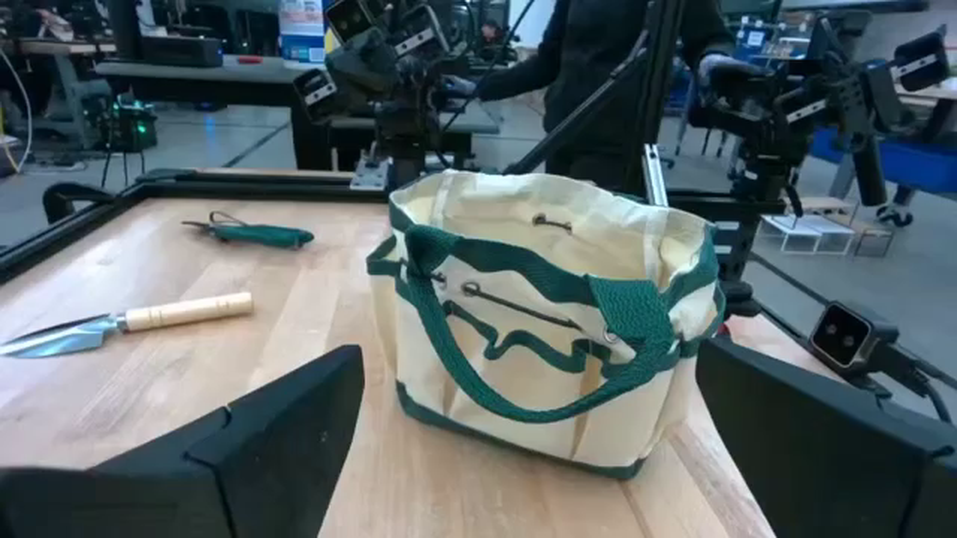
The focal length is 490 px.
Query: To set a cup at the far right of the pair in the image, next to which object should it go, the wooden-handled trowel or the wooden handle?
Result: the wooden handle
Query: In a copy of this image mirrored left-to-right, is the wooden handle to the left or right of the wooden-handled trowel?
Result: left
